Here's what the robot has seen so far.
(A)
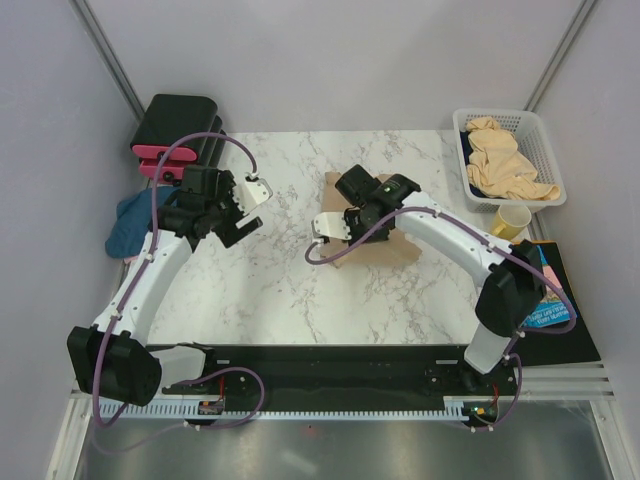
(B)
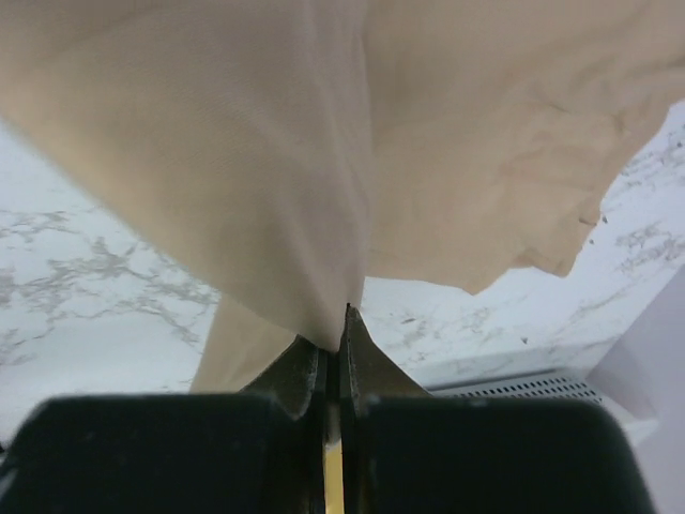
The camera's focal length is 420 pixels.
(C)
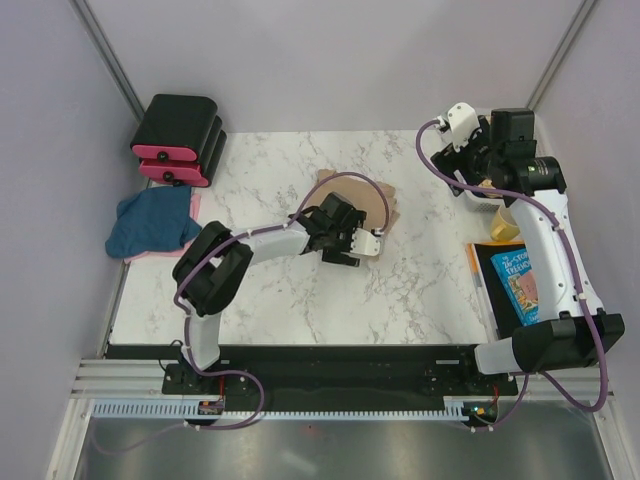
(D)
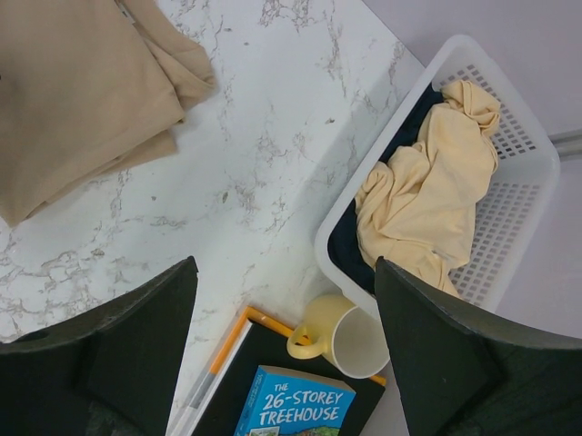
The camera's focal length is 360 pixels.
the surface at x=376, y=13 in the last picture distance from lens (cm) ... 50
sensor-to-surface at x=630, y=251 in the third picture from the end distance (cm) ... 43
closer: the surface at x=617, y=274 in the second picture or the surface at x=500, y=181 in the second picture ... surface at x=500, y=181 in the second picture
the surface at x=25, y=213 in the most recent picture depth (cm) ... 33
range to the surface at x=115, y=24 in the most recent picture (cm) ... 38
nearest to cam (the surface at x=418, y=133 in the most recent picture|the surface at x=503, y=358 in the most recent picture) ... surface at x=503, y=358 in the most recent picture
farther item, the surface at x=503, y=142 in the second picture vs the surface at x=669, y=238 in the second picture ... surface at x=669, y=238 in the second picture
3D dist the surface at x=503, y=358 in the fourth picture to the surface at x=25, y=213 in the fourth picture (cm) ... 40
